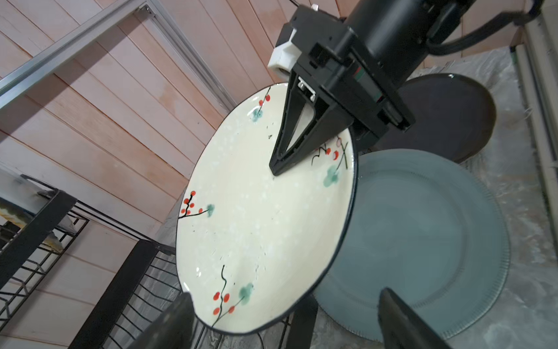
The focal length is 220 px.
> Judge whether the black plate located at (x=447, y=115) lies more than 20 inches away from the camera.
No.
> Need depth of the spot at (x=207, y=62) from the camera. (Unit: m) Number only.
0.704
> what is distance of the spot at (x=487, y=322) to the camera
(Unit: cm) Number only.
18.8
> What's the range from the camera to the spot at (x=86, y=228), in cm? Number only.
51.8
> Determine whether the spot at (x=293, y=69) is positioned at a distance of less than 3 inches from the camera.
No.
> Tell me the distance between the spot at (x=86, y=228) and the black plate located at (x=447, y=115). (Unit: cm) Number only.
73.8
